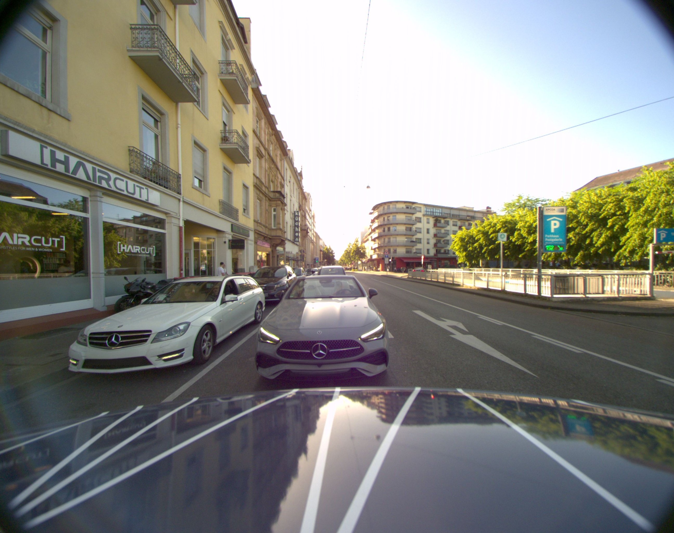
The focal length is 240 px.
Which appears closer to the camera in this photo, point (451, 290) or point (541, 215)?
point (541, 215)

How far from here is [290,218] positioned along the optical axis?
3389 centimetres

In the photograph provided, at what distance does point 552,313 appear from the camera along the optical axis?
27.8 ft

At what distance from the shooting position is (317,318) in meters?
3.50

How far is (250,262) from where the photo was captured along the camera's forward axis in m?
18.3

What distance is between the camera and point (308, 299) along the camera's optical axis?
17.9 feet

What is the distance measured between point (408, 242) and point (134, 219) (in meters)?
57.1

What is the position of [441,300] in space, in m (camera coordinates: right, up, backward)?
(4.92, -1.48, -11.32)

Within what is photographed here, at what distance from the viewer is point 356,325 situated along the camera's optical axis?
3.27 meters

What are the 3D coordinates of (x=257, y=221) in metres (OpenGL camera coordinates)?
(-6.75, 3.93, -19.64)

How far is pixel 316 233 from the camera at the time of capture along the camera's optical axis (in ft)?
258

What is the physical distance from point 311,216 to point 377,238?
20513 millimetres

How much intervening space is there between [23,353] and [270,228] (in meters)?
20.1

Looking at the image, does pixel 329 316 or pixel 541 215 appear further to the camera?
pixel 541 215

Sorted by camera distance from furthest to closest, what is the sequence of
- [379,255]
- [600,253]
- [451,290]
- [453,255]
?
[453,255] > [379,255] > [600,253] > [451,290]

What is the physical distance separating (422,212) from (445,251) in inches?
523

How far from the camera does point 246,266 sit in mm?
17990

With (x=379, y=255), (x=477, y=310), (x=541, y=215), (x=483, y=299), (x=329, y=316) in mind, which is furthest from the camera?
(x=379, y=255)

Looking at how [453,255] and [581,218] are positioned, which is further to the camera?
[453,255]

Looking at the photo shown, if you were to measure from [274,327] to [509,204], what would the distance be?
5269 centimetres

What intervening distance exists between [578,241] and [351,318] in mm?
25038

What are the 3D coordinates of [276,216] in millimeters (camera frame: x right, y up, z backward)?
(-6245, 5326, -23865)

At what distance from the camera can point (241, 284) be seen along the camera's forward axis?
20.9 ft
